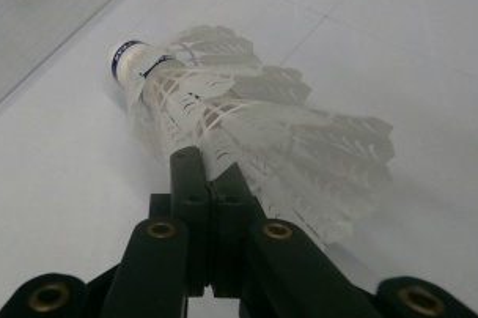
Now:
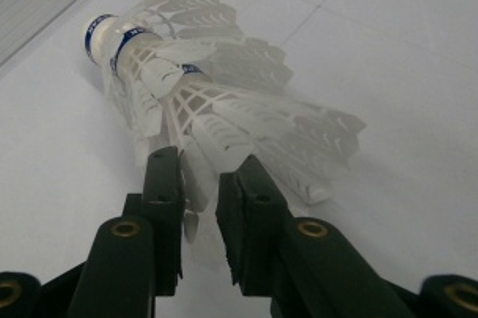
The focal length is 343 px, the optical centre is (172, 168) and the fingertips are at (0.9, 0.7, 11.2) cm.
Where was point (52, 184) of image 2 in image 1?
[79, 186]
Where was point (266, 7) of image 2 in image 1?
[277, 16]
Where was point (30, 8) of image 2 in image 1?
[56, 19]
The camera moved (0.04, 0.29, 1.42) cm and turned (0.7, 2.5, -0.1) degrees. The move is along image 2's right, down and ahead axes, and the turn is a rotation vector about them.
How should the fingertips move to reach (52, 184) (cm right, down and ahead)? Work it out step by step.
Match in image 1: (79, 186)
Lens distortion: small
Without the rotation = (79, 186) rotated by (-0.7, -2.5, 0.1) degrees = (63, 190)
Parallax in x = 63 − 52 = 11 px
Pixels from centre = 63 − 172 = -109 px
Depth = (focal length × move right − pixels from centre × move ahead) ÷ parallax = (343 × 0.04 − (-109) × 1.42) ÷ 11 = (13.72 − (-154.78)) ÷ 11 = 168.5 ÷ 11 = 15.3 cm
Right of the camera = (x − centre x) × depth ÷ focal length = (52 − 172) × 15.3 ÷ 343 = -5.4 cm
Down from the camera = (y − centre y) × depth ÷ focal length = (184 − 168) × 15.3 ÷ 343 = 0.7 cm
Offset = (right, down, depth) − fingertips = (-5.4, 0.7, 15.3) − (0.9, 0.7, 11.2) = (-6.3, 0.0, 4.1) cm
Between the fingers? no
